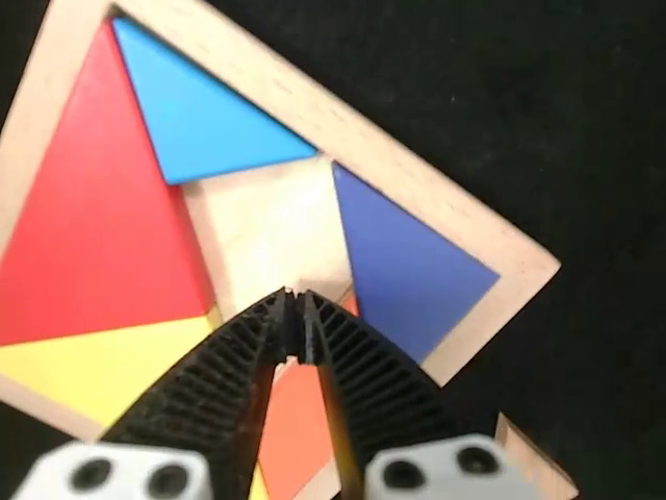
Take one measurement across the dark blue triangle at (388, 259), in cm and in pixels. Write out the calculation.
True size ≈ 2.5 cm
Opposite edges: (358, 304), (417, 220)
Size in the image = √((417 - 358)² + (304 - 220)²) = 103 px
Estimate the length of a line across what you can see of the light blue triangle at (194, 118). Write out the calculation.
True size ≈ 2.2 cm
Opposite edges: (160, 168), (219, 82)
Size in the image = √((219 - 160)² + (168 - 82)²) = 104 px
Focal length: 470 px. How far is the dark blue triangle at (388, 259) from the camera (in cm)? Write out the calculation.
Distance from the camera = focal length × true size / size in the image = 470 × 2.5 / 103 = 11.4 cm
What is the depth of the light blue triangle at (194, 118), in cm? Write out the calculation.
Distance from the camera = focal length × true size / size in the image = 470 × 2.2 / 104 = 9.9 cm
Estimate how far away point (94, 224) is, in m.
0.106
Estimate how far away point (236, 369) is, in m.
0.098
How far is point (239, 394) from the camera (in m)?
0.092
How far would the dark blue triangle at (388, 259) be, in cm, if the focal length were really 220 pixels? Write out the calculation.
Distance from the camera = focal length × true size / size in the image = 220 × 2.5 / 103 = 5.3 cm
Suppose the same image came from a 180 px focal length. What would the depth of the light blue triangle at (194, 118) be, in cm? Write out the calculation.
Distance from the camera = focal length × true size / size in the image = 180 × 2.2 / 104 = 3.8 cm
